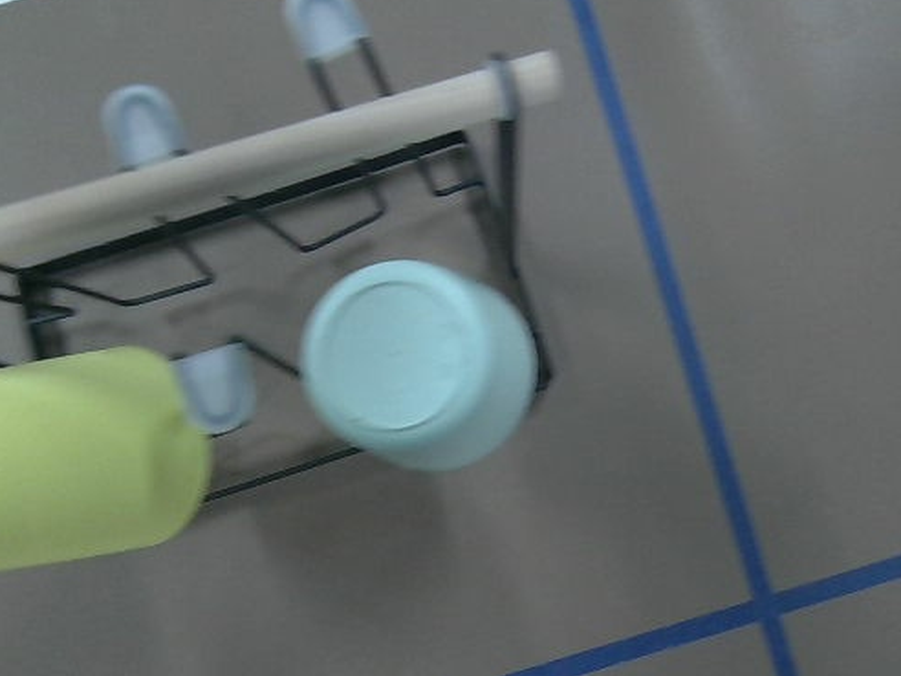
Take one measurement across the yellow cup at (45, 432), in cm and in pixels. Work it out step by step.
Physical size ≈ 6.5 cm
Edges: (33, 363), (67, 560)
Size in the image = √((67 − 33)² + (560 − 363)²) = 200 px
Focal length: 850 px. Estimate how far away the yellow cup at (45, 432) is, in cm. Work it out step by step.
Distance from the camera = focal length × physical size / size in the image = 850 × 6.5 / 200 = 27.6 cm
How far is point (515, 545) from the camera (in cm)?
40.2
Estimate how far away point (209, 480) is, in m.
0.40
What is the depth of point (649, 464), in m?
0.41
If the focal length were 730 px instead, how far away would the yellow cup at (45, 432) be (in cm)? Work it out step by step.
Distance from the camera = focal length × physical size / size in the image = 730 × 6.5 / 200 = 23.7 cm
